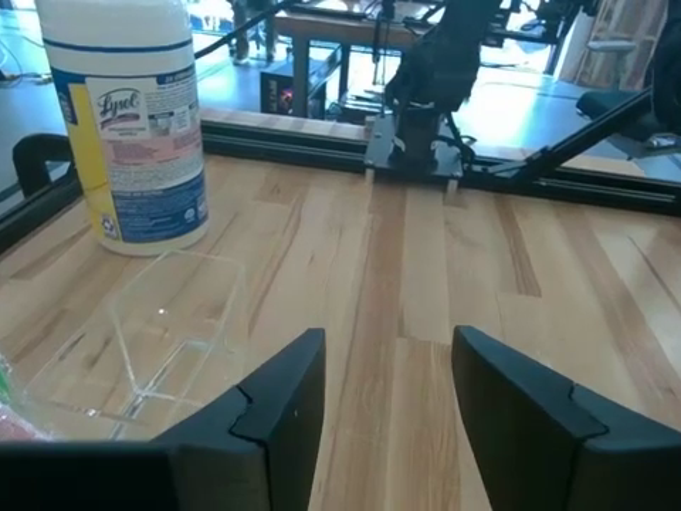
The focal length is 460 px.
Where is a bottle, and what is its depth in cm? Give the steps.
Position in the image: (117, 41)
Edges: (68, 130), (199, 117)
Size in the image = sqrt((199 - 68)^2 + (130 - 117)^2) = 132 px
Physical size: about 10.1 cm
Depth = focal length * physical size / size in the image = 460 * 10.1 / 132 = 35.2 cm
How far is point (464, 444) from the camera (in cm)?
29.1
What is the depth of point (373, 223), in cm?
51.3
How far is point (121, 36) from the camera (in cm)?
32.2
